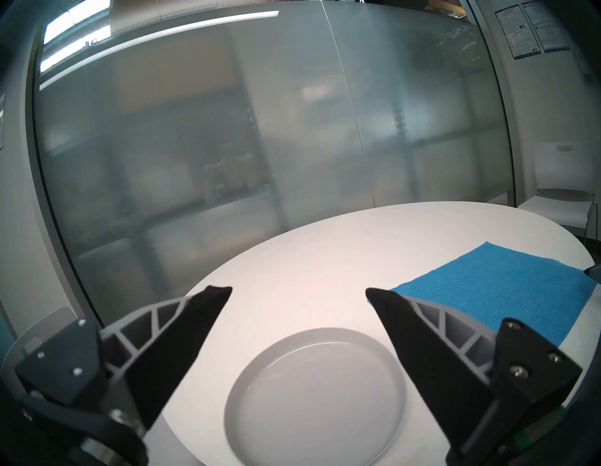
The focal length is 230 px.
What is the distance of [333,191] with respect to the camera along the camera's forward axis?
107.2 centimetres

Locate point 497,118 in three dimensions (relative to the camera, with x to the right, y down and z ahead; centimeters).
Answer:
(139.6, -79.5, 133.8)

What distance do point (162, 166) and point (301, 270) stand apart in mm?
718

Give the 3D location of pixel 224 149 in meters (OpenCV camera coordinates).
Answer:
(-0.302, -0.331, 0.907)

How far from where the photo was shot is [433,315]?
7.8cm

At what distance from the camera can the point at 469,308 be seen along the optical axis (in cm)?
27.0

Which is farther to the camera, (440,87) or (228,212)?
(440,87)

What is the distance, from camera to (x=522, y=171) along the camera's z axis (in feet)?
4.694

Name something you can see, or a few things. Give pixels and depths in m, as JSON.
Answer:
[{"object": "pale grey plate", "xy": [312, 396], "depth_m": 0.221}]

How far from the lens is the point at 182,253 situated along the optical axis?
3.047 ft

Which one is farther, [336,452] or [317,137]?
[317,137]

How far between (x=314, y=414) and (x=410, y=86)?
140.1cm

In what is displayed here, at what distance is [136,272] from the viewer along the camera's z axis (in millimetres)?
880

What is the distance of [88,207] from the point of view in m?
0.776

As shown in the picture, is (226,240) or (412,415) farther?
(226,240)

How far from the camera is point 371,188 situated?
1.121 metres

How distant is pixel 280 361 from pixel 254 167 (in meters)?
0.820

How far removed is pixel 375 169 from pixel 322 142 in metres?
0.301
